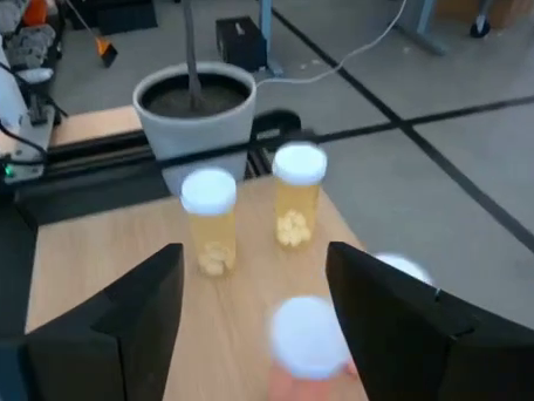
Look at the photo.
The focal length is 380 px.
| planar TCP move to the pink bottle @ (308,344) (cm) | 2 right and 4 down |
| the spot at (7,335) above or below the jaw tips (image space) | below |
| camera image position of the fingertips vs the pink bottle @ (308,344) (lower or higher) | higher |
